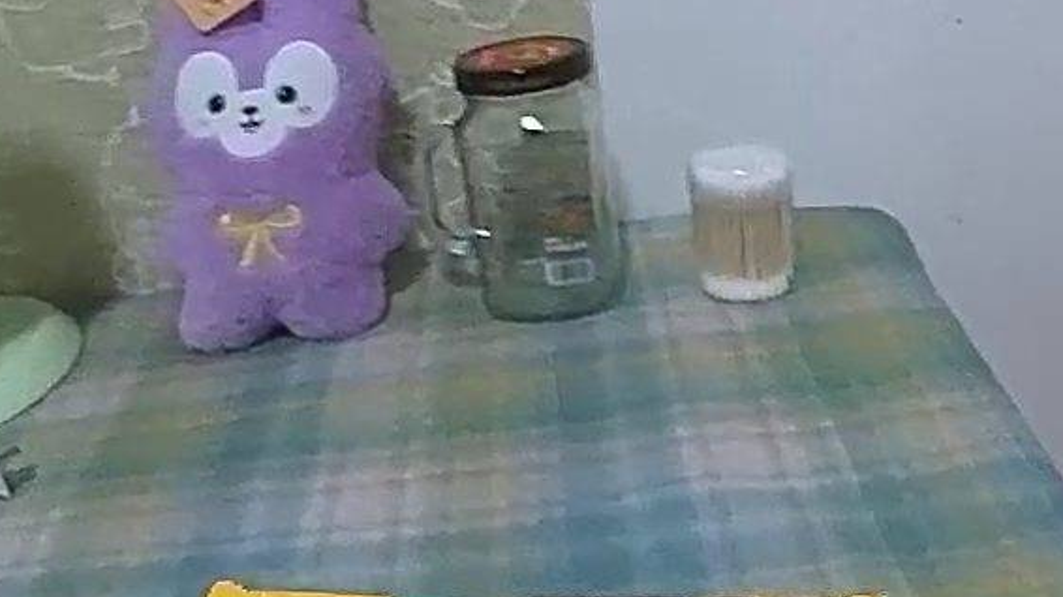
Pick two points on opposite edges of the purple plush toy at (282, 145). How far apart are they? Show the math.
True size: about 12.2 cm
Opposite edges: (166, 166), (381, 129)
Size in pixels = sqrt((381 - 166)^2 + (166 - 129)^2) = 218 px
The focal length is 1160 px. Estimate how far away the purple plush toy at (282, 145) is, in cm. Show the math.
Depth = focal length * true size / size in pixels = 1160 * 12.2 / 218 = 64.9 cm
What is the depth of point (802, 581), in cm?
41.8
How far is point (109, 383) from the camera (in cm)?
63.8
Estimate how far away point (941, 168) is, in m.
0.70
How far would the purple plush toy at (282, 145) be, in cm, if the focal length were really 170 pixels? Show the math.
Depth = focal length * true size / size in pixels = 170 * 12.2 / 218 = 9.5 cm
